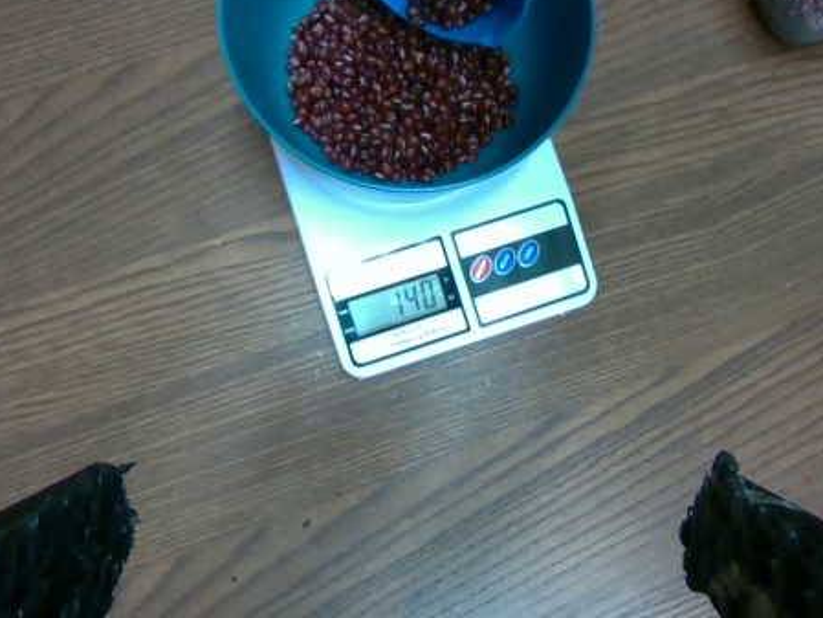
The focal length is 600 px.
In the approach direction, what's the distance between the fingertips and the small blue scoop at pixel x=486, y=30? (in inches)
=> Approx. 10.9in
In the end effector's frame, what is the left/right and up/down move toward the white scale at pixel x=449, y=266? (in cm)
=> 1.6cm to the right, then 6.4cm down
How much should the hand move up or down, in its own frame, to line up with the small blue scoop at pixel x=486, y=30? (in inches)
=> 2.3in up
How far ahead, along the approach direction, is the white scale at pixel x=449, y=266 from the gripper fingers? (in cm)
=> Approx. 23.7cm
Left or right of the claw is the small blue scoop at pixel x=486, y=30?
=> Right
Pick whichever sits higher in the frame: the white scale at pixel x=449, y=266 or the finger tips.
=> The white scale at pixel x=449, y=266
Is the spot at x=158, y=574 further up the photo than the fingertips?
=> No
